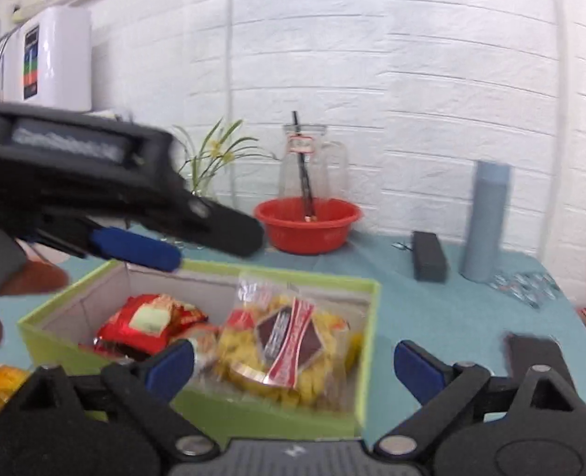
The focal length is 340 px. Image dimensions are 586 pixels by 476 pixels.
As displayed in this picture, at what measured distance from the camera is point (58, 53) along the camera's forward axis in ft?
1.928

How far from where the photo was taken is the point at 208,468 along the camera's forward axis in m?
0.047

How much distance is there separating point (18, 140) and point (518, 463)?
140 mm

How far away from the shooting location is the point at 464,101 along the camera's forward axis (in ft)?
1.812

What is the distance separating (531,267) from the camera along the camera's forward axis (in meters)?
0.529

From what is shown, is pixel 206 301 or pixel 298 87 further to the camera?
pixel 298 87

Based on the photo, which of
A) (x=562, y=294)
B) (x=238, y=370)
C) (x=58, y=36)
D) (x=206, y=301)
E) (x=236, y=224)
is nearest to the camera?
(x=236, y=224)

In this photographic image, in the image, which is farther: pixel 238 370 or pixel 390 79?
pixel 390 79

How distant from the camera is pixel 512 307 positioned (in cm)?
40.9

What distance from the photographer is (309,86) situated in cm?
64.1

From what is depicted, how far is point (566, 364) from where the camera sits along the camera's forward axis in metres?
0.271

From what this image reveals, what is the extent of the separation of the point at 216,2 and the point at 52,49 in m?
0.397

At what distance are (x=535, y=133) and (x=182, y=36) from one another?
779mm

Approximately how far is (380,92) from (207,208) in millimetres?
574

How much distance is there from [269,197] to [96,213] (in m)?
0.651

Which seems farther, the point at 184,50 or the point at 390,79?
the point at 184,50

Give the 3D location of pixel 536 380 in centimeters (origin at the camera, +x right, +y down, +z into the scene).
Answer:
(6.5, 3.7, 7.0)

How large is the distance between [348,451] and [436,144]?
64.1cm

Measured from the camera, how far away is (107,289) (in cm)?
33.8

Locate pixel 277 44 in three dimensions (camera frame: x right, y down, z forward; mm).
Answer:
(-33, -395, 631)

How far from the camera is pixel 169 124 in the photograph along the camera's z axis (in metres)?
0.769

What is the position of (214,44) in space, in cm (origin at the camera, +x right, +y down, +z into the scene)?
(-17.5, -43.1, 66.9)

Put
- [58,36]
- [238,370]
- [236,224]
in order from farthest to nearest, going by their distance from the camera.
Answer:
[58,36] → [238,370] → [236,224]
